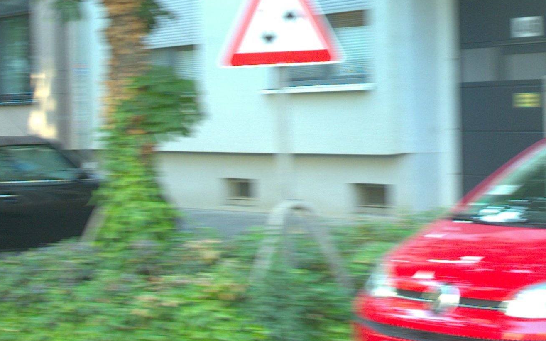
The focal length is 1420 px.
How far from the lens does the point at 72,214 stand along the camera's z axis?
1420cm

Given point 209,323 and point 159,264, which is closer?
point 209,323

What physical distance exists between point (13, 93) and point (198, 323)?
59.6 feet

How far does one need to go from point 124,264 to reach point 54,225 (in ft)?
15.5

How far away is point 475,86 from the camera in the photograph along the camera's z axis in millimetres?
16340

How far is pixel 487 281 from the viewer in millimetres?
6555

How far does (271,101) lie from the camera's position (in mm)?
18444

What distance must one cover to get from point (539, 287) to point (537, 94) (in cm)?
938

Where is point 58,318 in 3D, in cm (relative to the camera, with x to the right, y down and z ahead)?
(-134, 92, 897)

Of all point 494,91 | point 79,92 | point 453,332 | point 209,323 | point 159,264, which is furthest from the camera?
point 79,92

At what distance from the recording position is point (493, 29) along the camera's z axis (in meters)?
16.1

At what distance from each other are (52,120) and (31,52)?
8.10 feet

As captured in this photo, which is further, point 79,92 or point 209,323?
point 79,92

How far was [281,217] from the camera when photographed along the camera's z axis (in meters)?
18.5

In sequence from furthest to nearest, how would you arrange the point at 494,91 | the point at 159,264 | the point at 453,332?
the point at 494,91, the point at 159,264, the point at 453,332

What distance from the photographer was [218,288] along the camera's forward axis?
8.06 meters

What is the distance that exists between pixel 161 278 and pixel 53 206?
5057 mm

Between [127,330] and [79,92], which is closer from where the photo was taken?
[127,330]

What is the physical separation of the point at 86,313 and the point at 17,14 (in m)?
16.7

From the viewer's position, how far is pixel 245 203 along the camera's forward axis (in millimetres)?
19648

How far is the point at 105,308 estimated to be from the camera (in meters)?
8.57

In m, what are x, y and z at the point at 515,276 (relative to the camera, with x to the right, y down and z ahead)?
(1.11, 0.48, 6.51)

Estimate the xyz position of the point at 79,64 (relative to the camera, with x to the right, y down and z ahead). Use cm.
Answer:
(-310, -169, 2287)
